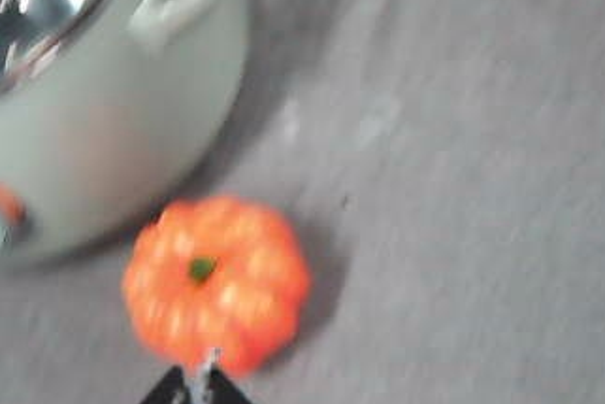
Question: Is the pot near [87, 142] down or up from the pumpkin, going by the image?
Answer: Up.

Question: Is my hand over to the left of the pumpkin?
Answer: Yes.

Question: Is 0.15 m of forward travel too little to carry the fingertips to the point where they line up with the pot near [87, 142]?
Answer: Yes.

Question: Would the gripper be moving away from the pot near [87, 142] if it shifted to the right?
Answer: Yes.

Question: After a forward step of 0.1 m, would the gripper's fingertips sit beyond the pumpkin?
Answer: No.

